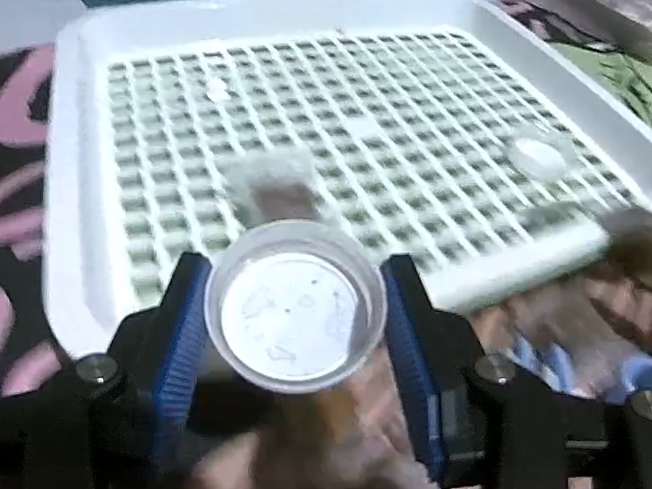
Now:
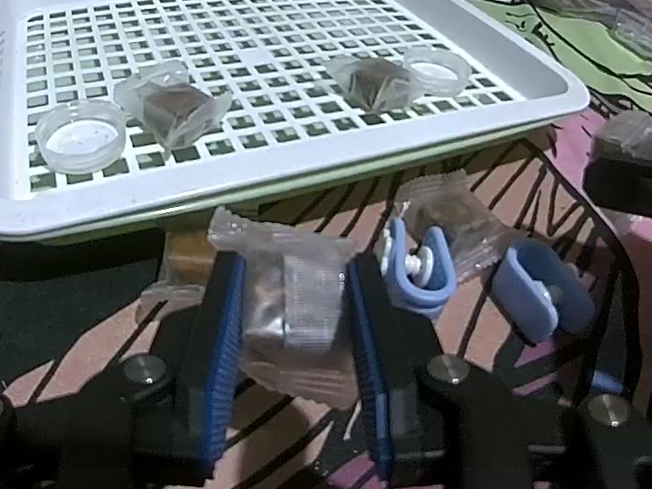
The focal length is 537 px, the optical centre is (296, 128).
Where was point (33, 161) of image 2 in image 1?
[134, 259]
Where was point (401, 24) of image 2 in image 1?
[506, 85]
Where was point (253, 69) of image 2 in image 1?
[361, 144]
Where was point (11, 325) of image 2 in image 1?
hidden
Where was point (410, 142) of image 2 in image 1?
[542, 261]
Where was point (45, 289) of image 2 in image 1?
hidden
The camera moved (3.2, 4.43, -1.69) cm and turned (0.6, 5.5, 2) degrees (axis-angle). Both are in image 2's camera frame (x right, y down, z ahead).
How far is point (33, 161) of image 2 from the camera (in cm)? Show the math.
In image 1: (134, 259)
Lens distortion: too large to triangulate
Depth ≈ 21.4 cm
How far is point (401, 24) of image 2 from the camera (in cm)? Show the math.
In image 1: (506, 85)
Lens distortion: too large to triangulate
Depth ≈ 37.3 cm
